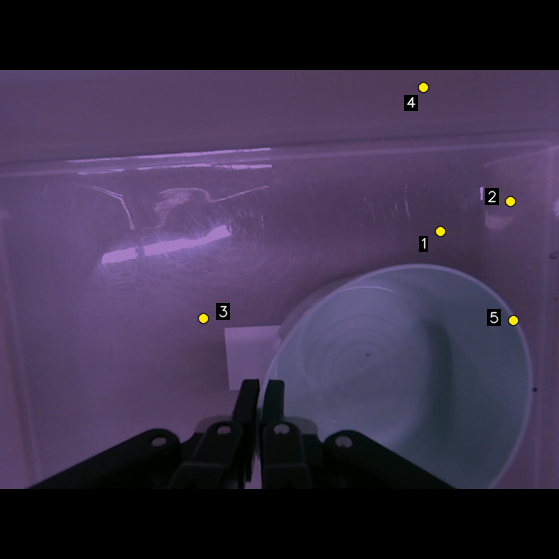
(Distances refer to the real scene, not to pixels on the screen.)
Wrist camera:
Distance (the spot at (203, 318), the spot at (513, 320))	14.6 centimeters
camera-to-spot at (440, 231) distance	19.0 centimeters
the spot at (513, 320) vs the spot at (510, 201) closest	the spot at (513, 320)
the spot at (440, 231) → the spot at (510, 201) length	3.8 centimeters
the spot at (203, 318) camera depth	20.2 centimeters
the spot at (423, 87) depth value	17.7 centimeters
